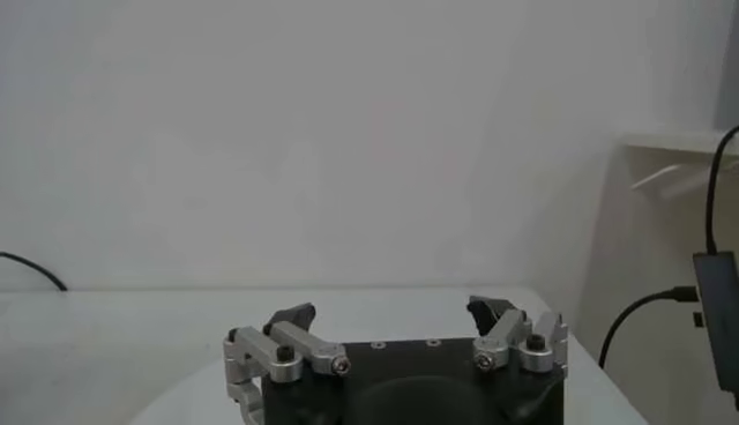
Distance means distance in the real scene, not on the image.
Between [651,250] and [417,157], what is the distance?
1.071 feet

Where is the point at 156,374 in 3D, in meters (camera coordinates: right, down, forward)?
(-0.220, 0.157, 0.383)

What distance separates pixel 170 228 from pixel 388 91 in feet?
1.24

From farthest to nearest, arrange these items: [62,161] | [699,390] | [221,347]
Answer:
[62,161], [699,390], [221,347]

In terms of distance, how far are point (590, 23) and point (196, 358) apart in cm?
59.2

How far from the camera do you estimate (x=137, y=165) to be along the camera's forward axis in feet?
1.77

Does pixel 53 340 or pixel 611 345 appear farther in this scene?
pixel 611 345

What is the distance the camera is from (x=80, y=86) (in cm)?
51.3

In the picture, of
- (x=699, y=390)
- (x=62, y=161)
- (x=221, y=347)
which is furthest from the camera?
(x=62, y=161)

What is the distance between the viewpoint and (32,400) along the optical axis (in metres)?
0.35

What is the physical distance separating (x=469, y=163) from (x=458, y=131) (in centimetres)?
4.5

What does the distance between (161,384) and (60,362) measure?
0.14 m

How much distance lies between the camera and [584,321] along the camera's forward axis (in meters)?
0.56

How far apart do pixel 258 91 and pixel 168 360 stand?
0.34 meters

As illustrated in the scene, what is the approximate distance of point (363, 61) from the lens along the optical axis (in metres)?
0.48

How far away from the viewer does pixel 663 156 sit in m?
0.43

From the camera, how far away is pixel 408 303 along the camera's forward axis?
1.705 ft

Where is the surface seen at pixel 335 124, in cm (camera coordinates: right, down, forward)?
(-5.0, -12.7, 50.5)

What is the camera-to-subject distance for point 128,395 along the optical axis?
13.91 inches

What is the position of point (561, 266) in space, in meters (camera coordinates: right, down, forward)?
(0.269, 0.066, 0.540)

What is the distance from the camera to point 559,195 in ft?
1.68

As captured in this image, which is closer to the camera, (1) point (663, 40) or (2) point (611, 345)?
(1) point (663, 40)

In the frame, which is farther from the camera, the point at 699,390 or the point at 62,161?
the point at 62,161
